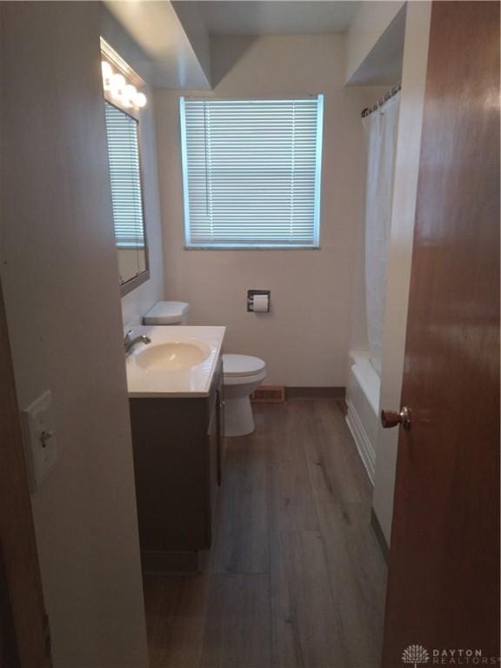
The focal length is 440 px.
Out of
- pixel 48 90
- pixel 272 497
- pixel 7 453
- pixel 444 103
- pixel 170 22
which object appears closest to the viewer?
pixel 7 453

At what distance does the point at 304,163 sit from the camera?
324 centimetres

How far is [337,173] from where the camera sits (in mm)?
3189

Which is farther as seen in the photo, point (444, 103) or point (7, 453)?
point (444, 103)

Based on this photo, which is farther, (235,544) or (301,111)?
(301,111)

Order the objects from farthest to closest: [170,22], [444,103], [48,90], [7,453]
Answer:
[170,22], [444,103], [48,90], [7,453]

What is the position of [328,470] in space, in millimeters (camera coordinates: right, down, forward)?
(468, 819, 2637)

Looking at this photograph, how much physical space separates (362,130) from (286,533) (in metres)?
2.66

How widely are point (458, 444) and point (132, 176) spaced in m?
2.29

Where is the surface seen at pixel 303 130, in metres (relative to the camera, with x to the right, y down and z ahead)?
(0.38, -1.48, 3.19)

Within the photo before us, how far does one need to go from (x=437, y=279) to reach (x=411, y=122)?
3.23ft

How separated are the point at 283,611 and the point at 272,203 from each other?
264 centimetres

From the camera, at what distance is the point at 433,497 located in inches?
36.8

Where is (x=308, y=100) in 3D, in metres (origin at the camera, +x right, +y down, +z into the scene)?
(0.41, -1.66, 3.12)

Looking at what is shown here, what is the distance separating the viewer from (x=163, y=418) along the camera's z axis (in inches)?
66.7

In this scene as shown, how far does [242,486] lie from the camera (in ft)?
8.10

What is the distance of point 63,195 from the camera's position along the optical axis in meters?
0.70

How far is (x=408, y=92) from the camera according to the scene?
1651 mm

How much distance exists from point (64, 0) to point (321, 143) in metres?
2.71

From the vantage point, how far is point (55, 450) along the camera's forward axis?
67 cm

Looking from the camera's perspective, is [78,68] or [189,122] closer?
[78,68]

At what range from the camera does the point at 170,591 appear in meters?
1.79

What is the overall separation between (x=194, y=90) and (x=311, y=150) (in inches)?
36.5
